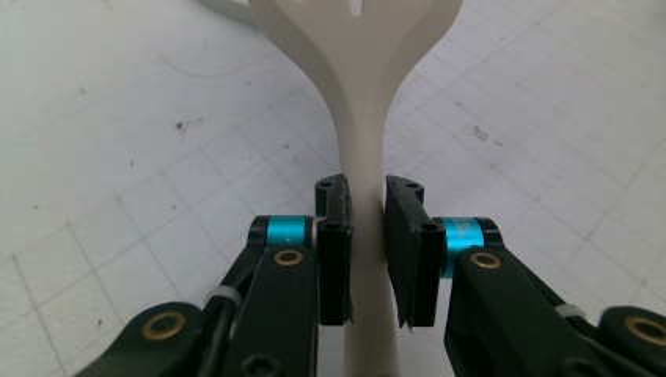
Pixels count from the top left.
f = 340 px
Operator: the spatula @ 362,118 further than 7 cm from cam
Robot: Yes.
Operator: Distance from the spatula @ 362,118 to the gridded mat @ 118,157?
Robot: 11.6 cm.
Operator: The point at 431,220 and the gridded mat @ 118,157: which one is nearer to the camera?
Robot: The point at 431,220.
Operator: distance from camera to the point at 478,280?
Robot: 6.4 cm.
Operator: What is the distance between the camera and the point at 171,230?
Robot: 13.6 cm.
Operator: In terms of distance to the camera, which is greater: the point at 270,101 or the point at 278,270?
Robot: The point at 270,101.
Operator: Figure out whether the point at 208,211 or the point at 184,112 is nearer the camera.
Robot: The point at 208,211.
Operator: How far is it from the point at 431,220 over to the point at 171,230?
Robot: 10.5 cm.
